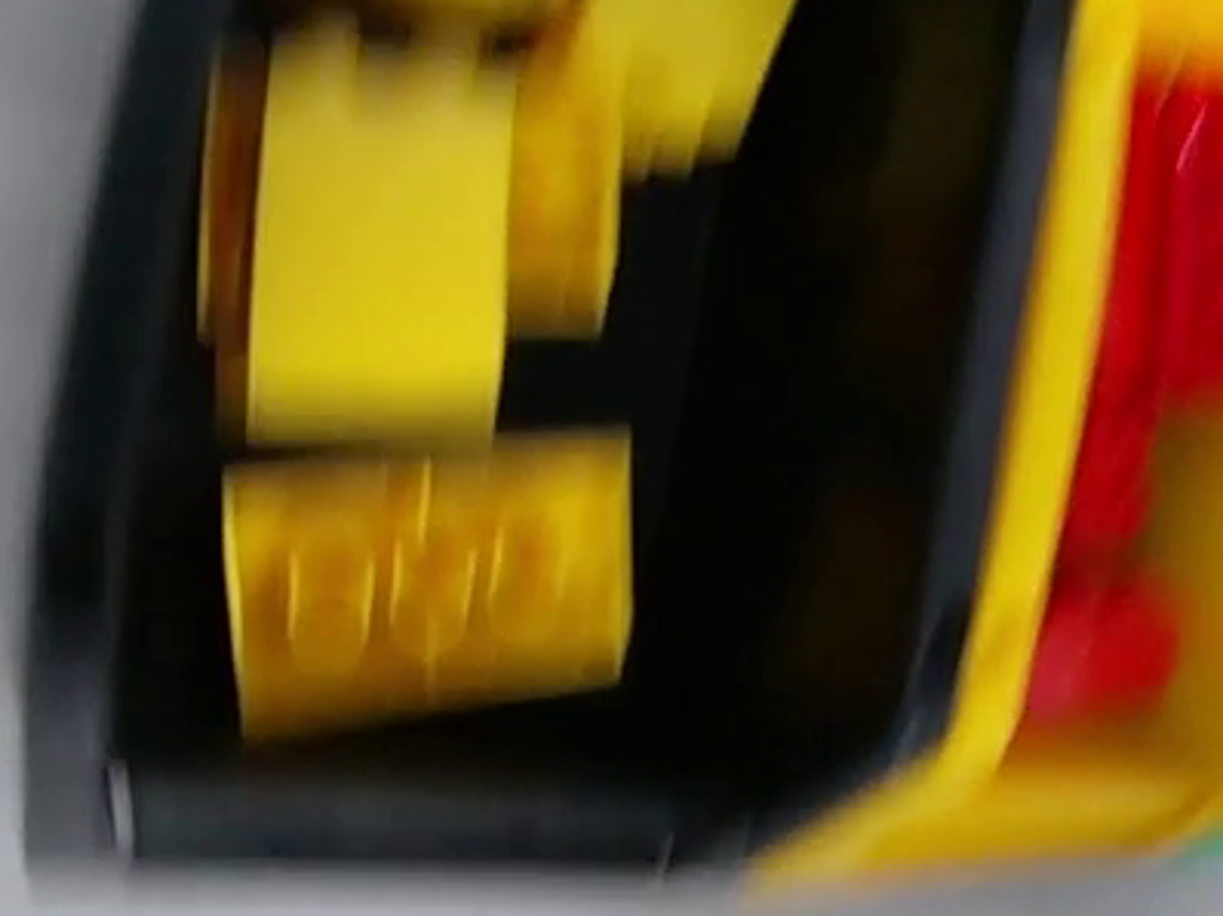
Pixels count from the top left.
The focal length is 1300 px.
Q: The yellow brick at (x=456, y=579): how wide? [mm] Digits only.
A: 38
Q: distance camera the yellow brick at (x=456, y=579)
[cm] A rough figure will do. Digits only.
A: 19
